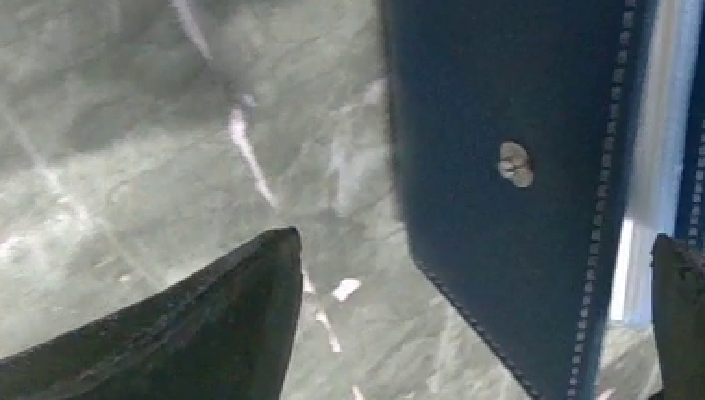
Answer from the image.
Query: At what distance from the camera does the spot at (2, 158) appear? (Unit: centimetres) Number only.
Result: 16.2
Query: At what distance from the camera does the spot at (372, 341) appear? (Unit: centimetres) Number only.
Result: 23.0
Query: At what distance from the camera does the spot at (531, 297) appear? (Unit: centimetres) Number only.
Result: 16.0
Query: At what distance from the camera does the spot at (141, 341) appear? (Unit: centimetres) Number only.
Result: 9.8
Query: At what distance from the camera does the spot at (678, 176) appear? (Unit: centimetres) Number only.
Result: 13.5
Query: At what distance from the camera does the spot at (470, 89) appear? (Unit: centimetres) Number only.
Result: 15.4
